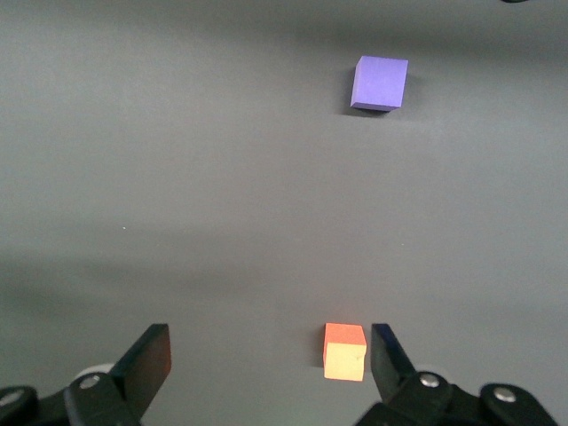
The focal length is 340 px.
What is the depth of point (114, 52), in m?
0.531
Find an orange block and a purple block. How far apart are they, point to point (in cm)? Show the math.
Orange block: pixel (343, 351), depth ≈ 53.5 cm
Purple block: pixel (380, 82), depth ≈ 45.9 cm
Difference in the image plane ≈ 39.3 cm
Depth difference = 53.5 − 45.9 = 7.6 cm
Straight-line distance = √(difference in the image plane² + depth difference²) = √(39.3² + 7.6²) = 40.0 cm
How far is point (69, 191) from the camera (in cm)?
57.8
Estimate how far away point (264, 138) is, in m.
0.540
